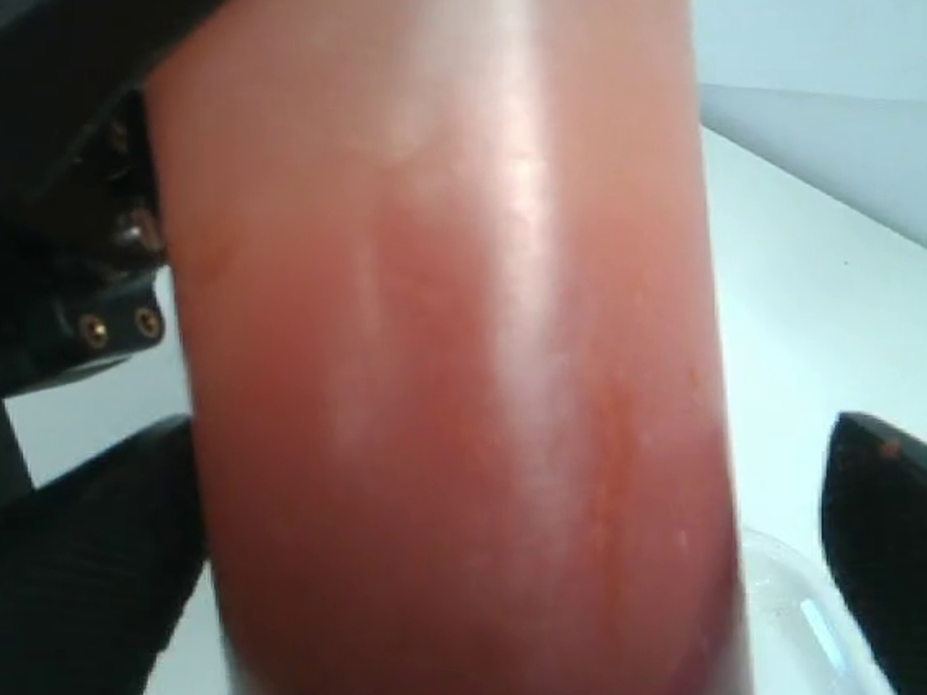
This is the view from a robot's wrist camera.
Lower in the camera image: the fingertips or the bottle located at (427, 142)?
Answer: the fingertips
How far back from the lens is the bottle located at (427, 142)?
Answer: 0.076 m
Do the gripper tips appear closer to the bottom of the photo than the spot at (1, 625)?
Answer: no
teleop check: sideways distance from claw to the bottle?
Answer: left 0.009 m
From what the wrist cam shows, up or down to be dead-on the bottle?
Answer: up
